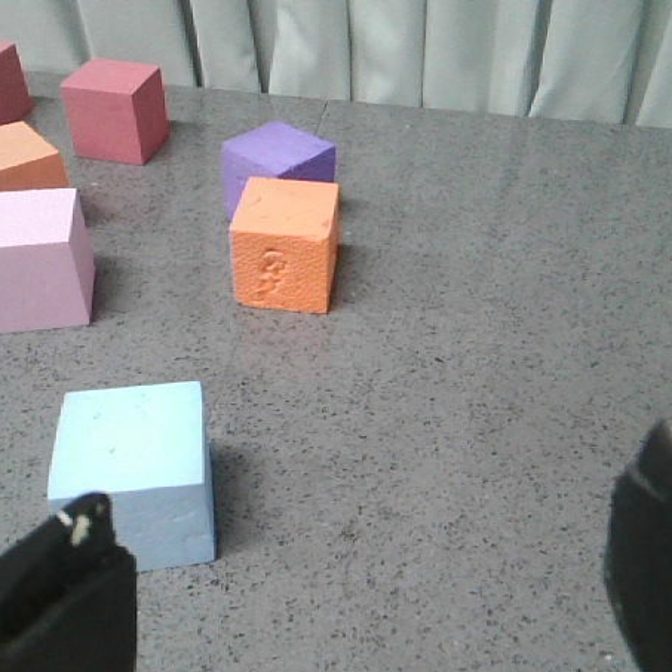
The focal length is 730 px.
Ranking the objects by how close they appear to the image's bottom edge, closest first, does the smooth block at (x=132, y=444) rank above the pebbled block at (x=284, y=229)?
yes

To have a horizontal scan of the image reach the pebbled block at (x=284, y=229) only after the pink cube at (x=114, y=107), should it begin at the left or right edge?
left

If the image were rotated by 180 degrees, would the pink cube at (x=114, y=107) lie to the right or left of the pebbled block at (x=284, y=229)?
right

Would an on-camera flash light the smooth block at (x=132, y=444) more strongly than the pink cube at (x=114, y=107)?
yes

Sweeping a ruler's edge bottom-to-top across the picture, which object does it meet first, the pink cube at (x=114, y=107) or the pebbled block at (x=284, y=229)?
the pebbled block

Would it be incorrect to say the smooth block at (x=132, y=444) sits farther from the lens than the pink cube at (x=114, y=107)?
yes

